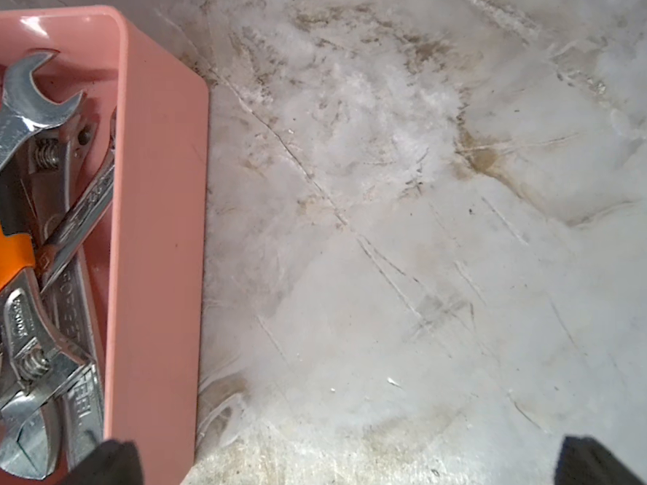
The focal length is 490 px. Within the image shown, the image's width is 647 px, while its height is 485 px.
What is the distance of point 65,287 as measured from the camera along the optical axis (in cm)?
27.4

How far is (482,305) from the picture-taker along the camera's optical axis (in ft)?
0.816

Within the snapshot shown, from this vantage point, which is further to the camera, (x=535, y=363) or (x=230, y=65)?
(x=230, y=65)

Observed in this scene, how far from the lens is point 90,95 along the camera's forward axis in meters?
0.298

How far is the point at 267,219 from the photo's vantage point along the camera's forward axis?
0.278 m

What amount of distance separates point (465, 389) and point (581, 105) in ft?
0.472

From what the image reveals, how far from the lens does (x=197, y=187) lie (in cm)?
27.5

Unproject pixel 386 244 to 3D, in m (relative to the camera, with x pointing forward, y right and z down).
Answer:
(0.260, 0.034, 0.000)

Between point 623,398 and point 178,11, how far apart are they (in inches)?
12.03

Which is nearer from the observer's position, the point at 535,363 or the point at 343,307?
the point at 535,363

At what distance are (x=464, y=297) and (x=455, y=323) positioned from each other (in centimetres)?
1.3

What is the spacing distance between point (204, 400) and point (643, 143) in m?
0.265

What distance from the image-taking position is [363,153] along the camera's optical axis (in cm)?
25.9

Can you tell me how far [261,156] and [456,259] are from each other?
0.119 meters

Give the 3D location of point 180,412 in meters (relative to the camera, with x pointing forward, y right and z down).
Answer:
(0.279, -0.076, 0.083)

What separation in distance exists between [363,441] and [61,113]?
0.739ft

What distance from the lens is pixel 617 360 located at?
233 millimetres

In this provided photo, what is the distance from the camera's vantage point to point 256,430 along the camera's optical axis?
11.39 inches

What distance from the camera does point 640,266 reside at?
227 millimetres

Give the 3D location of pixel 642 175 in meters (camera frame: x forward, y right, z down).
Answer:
(0.223, 0.152, -0.030)
